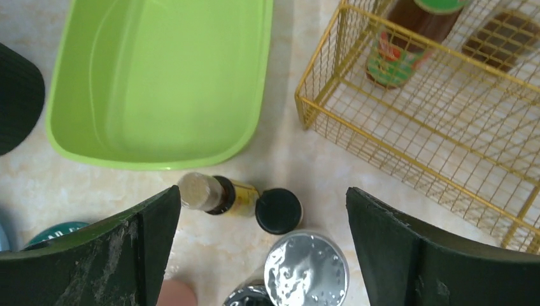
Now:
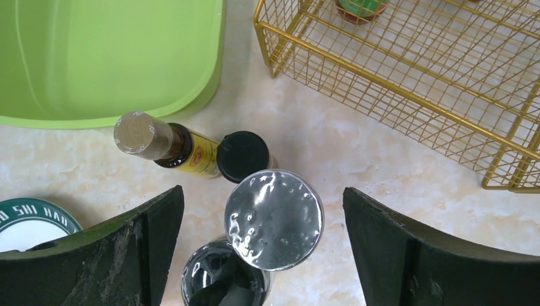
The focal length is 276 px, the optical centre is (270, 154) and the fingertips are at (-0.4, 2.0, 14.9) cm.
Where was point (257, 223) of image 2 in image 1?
[292, 279]
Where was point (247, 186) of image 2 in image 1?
[285, 245]
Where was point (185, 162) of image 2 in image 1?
[227, 211]
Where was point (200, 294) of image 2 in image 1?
out of view
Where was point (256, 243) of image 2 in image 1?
[291, 296]
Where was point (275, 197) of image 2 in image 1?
[309, 257]
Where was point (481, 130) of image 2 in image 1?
[493, 207]
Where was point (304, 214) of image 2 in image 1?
[332, 275]
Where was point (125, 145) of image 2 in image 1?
[184, 201]
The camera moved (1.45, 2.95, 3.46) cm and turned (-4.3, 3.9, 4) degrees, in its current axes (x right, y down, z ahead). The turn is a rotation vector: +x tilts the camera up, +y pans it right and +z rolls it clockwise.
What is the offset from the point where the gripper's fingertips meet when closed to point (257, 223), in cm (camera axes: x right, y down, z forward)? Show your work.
In image 1: (292, 279)
Lens distortion: small
Without the rotation = (292, 279) rotated by (4.3, -3.9, -4) degrees = (280, 253)
Parallax in y = 253 - 223 = 30 px
Pixels from centre = 253 - 154 = 99 px
Depth = (focal length * move down - pixels from centre * move ahead) / parallax = (276 * 2.95 - 99 * 3.46) / 30 = (814.2 - 342.54) / 30 = 471.66 / 30 = 15.7 cm
Right of the camera = (x - centre x) * depth / focal length = (257 - 270) * 15.7 / 276 = -0.7 cm
Down from the camera = (y - centre y) * depth / focal length = (223 - 154) * 15.7 / 276 = 3.9 cm
Offset = (right, down, depth) - fingertips = (-0.7, 3.9, 15.7) - (-0.4, 2.0, 14.9) = (-0.3, 1.9, 0.8) cm
If I closed now, would that point be between the fingertips? no
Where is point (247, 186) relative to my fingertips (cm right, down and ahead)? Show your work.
In image 1: (285, 245)
Lens distortion: small
Without the rotation = (285, 245) rotated by (4.3, -3.9, -4) degrees = (272, 222)
Parallax in y = 222 - 186 = 36 px
Pixels from centre = 222 - 154 = 68 px
Depth = (focal length * move down - pixels from centre * move ahead) / parallax = (276 * 2.95 - 68 * 3.46) / 36 = (814.2 - 235.28) / 36 = 578.92 / 36 = 16.1 cm
Right of the camera = (x - centre x) * depth / focal length = (247 - 270) * 16.1 / 276 = -1.3 cm
Down from the camera = (y - centre y) * depth / focal length = (186 - 154) * 16.1 / 276 = 1.9 cm
Offset = (right, down, depth) - fingertips = (-1.3, 1.9, 16.1) - (-0.4, 2.0, 14.9) = (-0.9, -0.1, 1.2) cm
If I closed now, would that point be between the fingertips? maybe
